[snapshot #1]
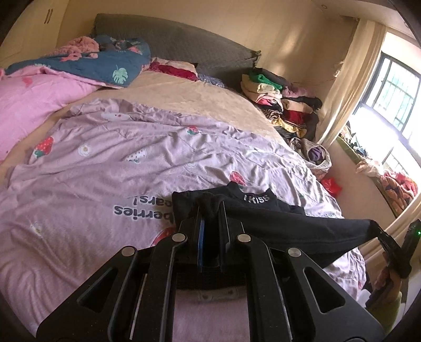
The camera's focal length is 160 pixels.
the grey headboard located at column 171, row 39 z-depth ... 1365 millimetres
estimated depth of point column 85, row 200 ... 233 millimetres
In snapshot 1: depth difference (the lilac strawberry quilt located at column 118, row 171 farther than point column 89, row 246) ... 129 millimetres
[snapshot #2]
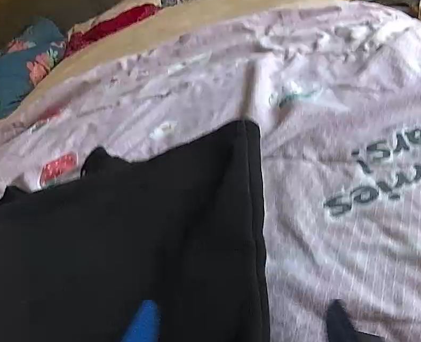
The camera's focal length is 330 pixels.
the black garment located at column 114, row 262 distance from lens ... 195 millimetres
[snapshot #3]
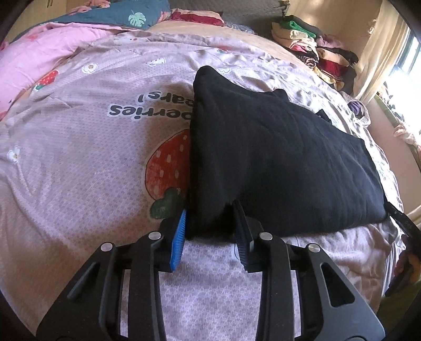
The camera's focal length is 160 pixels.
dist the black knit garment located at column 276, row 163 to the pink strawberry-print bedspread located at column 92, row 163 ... 184 millimetres
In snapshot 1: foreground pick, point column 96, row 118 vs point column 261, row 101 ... point column 96, row 118
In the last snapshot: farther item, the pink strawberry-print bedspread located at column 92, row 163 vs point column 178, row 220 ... the pink strawberry-print bedspread located at column 92, row 163
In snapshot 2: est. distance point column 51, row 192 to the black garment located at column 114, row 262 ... 131 millimetres
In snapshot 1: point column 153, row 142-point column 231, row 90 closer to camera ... point column 153, row 142
